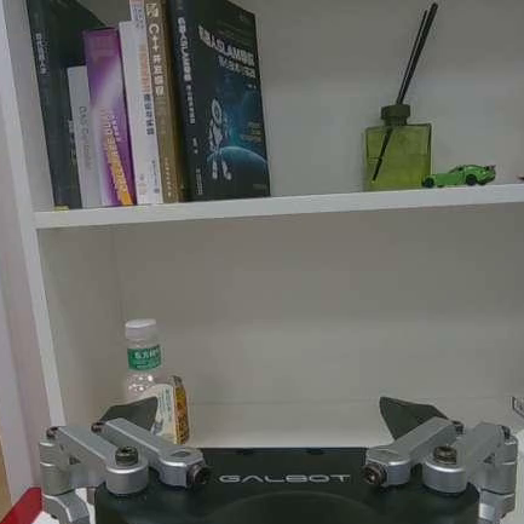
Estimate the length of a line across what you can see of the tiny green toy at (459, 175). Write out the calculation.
Actual size ≈ 7.3 cm
Opposite edges: (424, 178), (496, 173)
Size in pixels = √((496 - 424)² + (178 - 173)²) = 72 px
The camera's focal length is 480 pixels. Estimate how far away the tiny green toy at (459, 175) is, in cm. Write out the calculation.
Depth = focal length · actual size / size in pixels = 480 · 7.3 / 72 = 48.7 cm
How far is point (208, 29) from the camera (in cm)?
54.0
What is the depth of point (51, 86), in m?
0.524
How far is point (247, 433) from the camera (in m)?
0.681
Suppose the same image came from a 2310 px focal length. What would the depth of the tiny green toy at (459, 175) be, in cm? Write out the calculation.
Depth = focal length · actual size / size in pixels = 2310 · 7.3 / 72 = 234.2 cm
